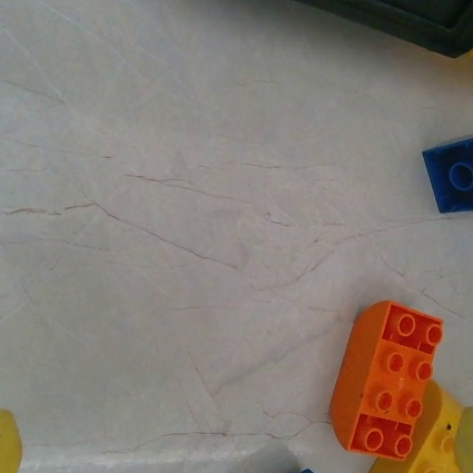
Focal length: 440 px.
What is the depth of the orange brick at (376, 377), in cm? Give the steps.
Physical size ≈ 3.5 cm
Edge pixels: (342, 368), (424, 390)
Size in the image = sqrt((424 - 342)^2 + (390 - 368)^2) = 85 px
Distance = focal length * physical size / size in the image = 440 * 3.5 / 85 = 18.1 cm
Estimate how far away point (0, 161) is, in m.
0.144
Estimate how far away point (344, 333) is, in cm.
19.5
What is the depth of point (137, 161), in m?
0.160
